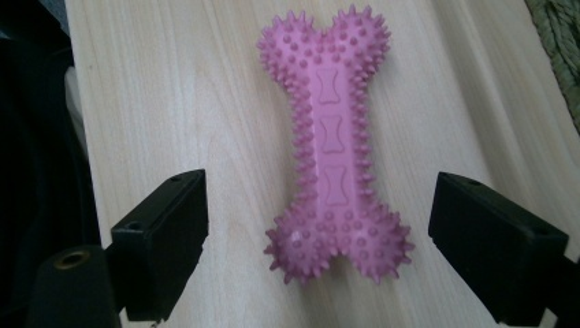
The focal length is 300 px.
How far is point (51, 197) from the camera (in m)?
0.220
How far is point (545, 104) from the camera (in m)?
0.141
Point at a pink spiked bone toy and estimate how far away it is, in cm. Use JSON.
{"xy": [335, 222], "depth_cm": 11.6}
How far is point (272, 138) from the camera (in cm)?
15.1
